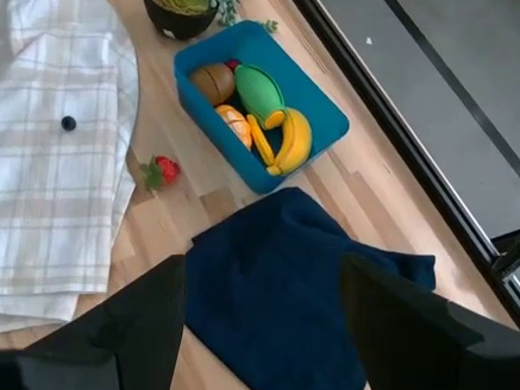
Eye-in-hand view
left or right: which way does the navy cloth at (264,310) go to reach the small red toy strawberry at (161,171)?
left
For reaching the navy cloth at (264,310), does the banana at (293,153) go up or down in the picture?
down
Would a person carrying the small red toy strawberry at (161,171) over to the banana have to move it toward the right or the left side of the photo?
right
Image-space vertical direction needed to move the navy cloth at (264,310) onto the small red toy strawberry at (161,171): up or down?
up
